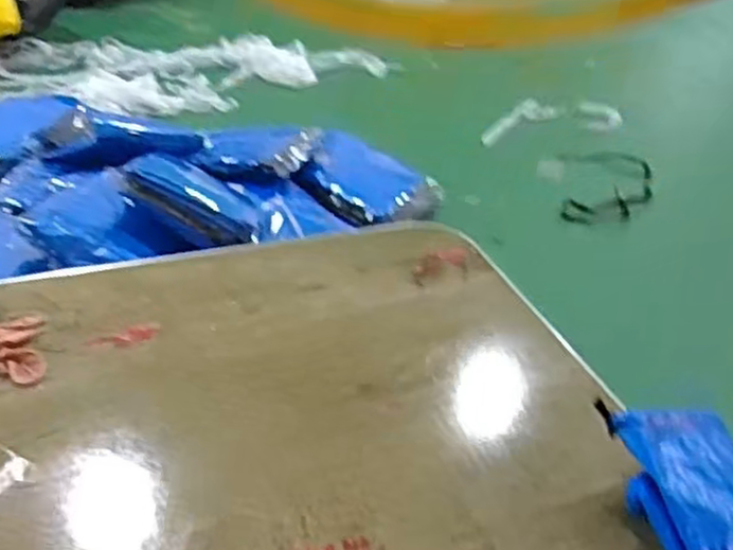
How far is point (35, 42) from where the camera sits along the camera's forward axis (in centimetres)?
223.5

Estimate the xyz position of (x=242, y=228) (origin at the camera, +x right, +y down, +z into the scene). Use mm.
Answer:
(-204, -76, 1271)

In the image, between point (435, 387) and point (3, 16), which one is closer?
point (435, 387)

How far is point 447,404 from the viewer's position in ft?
2.377

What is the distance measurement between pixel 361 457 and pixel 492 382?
0.547 feet

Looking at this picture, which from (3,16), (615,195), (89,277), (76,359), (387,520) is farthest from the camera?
(615,195)

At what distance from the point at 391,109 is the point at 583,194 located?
2.090 ft

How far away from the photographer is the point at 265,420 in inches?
26.41

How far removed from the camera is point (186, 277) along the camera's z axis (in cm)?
79.2

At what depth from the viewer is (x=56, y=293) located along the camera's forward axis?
0.747 m

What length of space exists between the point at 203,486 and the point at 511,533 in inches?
9.69

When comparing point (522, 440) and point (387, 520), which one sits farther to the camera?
point (522, 440)

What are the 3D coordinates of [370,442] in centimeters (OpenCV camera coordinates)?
(0.3, 14.4, 67.3)

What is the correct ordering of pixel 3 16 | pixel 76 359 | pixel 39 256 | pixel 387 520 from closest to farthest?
1. pixel 387 520
2. pixel 76 359
3. pixel 39 256
4. pixel 3 16

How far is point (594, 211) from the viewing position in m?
2.104

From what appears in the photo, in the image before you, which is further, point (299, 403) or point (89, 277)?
point (89, 277)

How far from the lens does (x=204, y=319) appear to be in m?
0.752

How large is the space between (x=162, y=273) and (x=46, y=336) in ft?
0.450

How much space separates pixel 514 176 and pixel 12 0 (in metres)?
1.406

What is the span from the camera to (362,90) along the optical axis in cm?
241.0

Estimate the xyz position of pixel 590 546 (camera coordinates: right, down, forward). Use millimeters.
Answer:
(180, 218, 634)

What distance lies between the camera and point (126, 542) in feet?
1.813

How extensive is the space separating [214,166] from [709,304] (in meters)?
1.231
